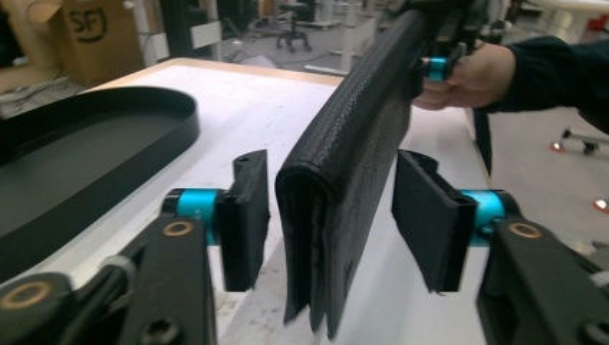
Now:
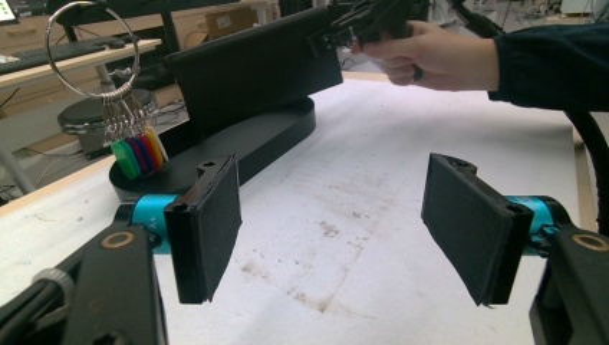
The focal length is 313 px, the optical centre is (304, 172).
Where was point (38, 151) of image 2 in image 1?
out of view
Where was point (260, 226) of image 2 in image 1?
hidden
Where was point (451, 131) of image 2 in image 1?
hidden
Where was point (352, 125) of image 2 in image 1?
[247, 132]
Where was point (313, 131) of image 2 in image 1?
[199, 137]
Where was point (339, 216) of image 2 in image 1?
hidden
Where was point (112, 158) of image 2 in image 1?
out of view
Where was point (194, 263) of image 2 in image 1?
on the gripper
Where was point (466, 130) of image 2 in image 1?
hidden
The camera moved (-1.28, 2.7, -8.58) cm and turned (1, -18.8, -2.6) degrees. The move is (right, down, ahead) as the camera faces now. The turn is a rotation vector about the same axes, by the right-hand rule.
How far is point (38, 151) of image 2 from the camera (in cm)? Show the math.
In image 1: out of view, so can't triangulate
Depth by eye ≈ 202.3 cm
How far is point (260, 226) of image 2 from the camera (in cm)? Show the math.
In image 1: hidden, so can't triangulate
Depth by eye ≈ 28.5 cm
